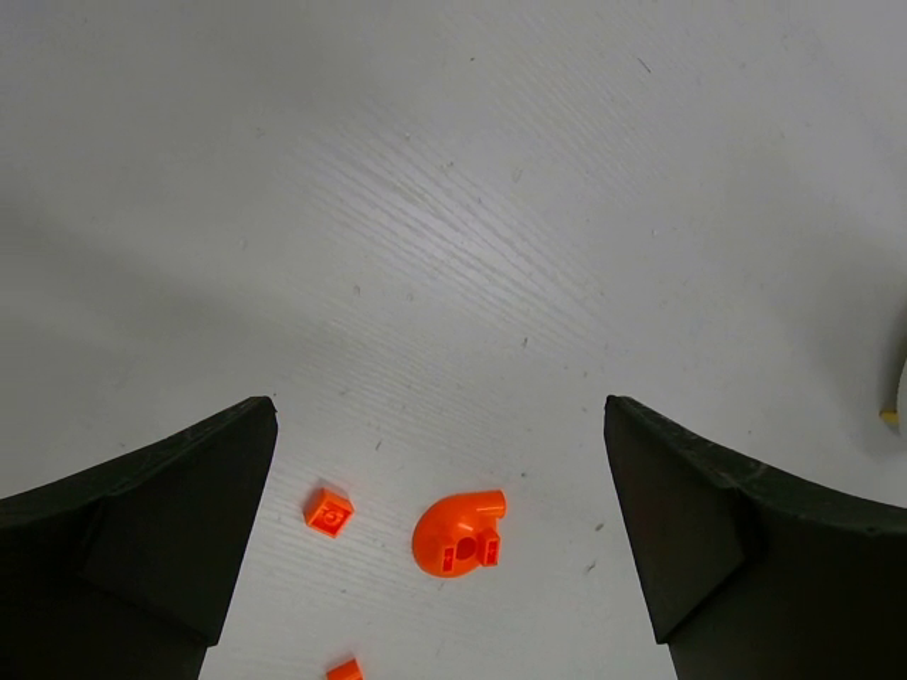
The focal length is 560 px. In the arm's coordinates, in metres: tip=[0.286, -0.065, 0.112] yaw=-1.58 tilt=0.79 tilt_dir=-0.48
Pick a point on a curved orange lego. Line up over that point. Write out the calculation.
Curved orange lego: at (457, 531)
Spot straight below the gripper: (347, 342)
Gap right in the picture ≈ 0.047 m
Gap up in the picture ≈ -0.099 m
Picture right, in the arm's axes = (cos(yaw), sin(yaw)) = (cos(-1.58), sin(-1.58)) = (-0.009, -1.000)
Picture up, in the arm's axes = (-sin(yaw), cos(yaw)) = (1.000, -0.009)
Move = gap right · picture right + gap up · picture up = 0.047 · (-0.009, -1.000) + (-0.099) · (1.000, -0.009) = (-0.099, -0.046) m
New position = tip + move = (0.286, -0.065) + (-0.099, -0.046) = (0.187, -0.111) m
Length of the move = √((-0.099)² + (-0.046)²) = 0.109 m
Lined up before the move (within 0.02 m)? 0.109 ≥ 0.02, so no
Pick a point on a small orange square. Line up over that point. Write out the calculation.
Small orange square: at (328, 512)
Spot straight below the gripper: (347, 342)
Gap right in the picture ≈ -0.014 m
Gap up in the picture ≈ -0.075 m
Picture right, in the arm's axes = (cos(yaw), sin(yaw)) = (cos(-1.58), sin(-1.58)) = (-0.009, -1.000)
Picture up, in the arm's axes = (-sin(yaw), cos(yaw)) = (1.000, -0.009)
Move = gap right · picture right + gap up · picture up = -0.014 · (-0.009, -1.000) + (-0.075) · (1.000, -0.009) = (-0.075, 0.015) m
New position = tip + move = (0.286, -0.065) + (-0.075, 0.015) = (0.211, -0.050) m
Length of the move = √((-0.075)² + 0.015²) = 0.076 m
Lined up before the move (within 0.02 m)? 0.076 ≥ 0.02, so no
